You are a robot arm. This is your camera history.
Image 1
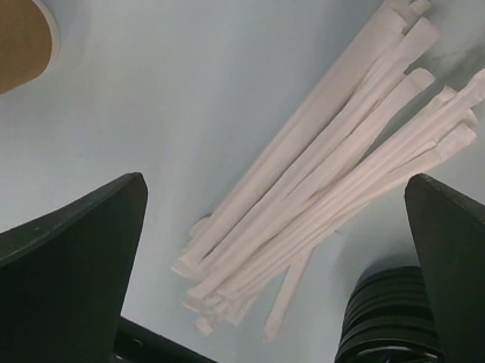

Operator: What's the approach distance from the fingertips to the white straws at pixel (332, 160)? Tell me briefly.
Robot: 8.4 centimeters or so.
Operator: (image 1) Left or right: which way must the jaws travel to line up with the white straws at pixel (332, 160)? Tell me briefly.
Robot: Right.
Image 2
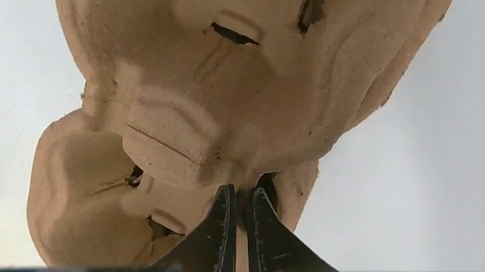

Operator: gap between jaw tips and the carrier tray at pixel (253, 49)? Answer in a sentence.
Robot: It measures 5.1 centimeters.
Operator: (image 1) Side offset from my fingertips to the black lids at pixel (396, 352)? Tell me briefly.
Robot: Probably 6.9 centimeters to the right.
